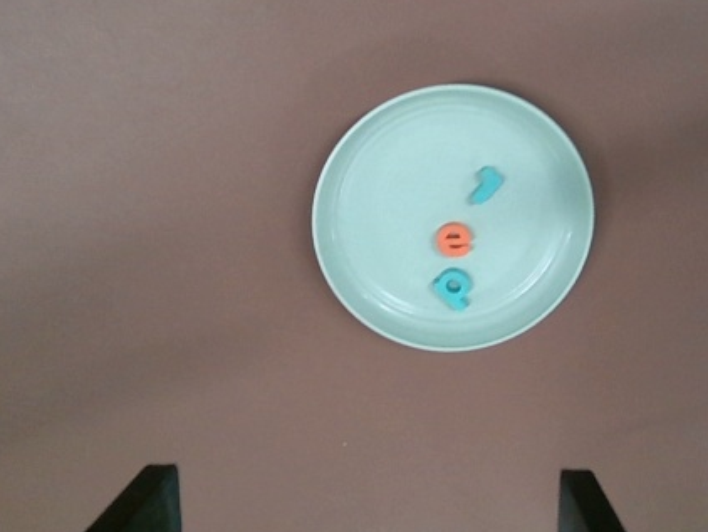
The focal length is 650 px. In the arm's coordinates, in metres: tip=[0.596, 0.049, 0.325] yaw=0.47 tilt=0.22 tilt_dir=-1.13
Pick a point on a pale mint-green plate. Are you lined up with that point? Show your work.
Pale mint-green plate: at (398, 178)
Going straight down, the gripper lands at: (401, 184)
Offset right in the picture ≈ -0.001 m
Offset up in the picture ≈ 0.004 m
Picture right, in the arm's axes = (cos(yaw), sin(yaw)) = (cos(0.47), sin(0.47)) = (0.892, 0.453)
Picture up, in the arm's axes = (-sin(yaw), cos(yaw)) = (-0.453, 0.892)
Move = offset right × picture right + offset up × picture up = -0.001 × (0.892, 0.453) + 0.004 × (-0.453, 0.892) = (-0.003, 0.003) m
New position = tip + move = (0.596, 0.049) + (-0.003, 0.003) = (0.593, 0.052) m
Length of the move = √((-0.003)² + 0.003²) = 0.004 m
Lined up (within 0.02 m)? 0.004 < 0.02, so yes
